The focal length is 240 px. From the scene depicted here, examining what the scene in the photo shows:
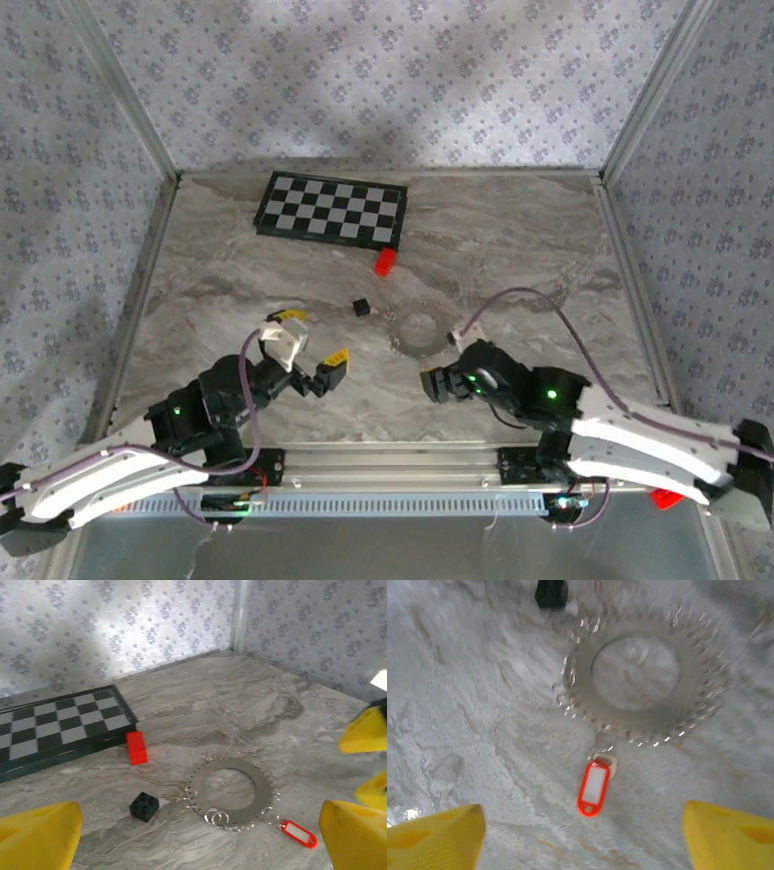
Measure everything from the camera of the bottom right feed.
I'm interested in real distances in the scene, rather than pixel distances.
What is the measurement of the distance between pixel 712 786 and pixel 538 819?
149 mm

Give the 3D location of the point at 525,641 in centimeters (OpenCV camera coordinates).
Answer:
(-6.4, -9.6, 26.9)

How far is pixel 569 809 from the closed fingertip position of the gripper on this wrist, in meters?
0.118

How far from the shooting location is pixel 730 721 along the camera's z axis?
0.666 feet

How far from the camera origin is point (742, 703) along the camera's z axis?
206mm

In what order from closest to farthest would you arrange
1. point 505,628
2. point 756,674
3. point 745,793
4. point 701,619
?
1. point 745,793
2. point 756,674
3. point 701,619
4. point 505,628

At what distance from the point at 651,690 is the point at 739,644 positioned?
0.313ft

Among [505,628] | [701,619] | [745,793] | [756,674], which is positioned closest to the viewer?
[745,793]

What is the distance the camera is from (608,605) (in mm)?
264

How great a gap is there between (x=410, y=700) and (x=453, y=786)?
0.404 ft

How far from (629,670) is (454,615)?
0.239 meters

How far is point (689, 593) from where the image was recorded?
24.9cm

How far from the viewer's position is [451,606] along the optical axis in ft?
1.013

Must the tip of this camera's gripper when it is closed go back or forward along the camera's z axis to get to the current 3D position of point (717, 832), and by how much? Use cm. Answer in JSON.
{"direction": "back", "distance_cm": 2.2}

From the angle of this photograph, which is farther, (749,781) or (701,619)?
(701,619)

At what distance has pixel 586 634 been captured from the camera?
10.12 inches

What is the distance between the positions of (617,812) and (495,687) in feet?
0.586

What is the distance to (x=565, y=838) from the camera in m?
0.198

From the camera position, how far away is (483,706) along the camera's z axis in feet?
0.829

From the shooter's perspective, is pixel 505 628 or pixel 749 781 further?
pixel 505 628

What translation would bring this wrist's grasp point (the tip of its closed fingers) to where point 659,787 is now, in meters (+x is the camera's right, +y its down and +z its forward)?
(0.064, 0.017, 0.104)

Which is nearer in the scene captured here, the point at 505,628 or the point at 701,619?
the point at 701,619

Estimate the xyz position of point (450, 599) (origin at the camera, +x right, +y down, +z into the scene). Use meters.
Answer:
(-0.175, -0.170, 0.313)

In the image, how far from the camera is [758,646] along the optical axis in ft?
0.717

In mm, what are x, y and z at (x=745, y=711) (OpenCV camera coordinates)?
(142, -12, 203)

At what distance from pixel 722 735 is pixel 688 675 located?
63 millimetres

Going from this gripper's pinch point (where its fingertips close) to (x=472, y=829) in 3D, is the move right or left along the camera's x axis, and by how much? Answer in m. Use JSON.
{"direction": "left", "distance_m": 0.041}
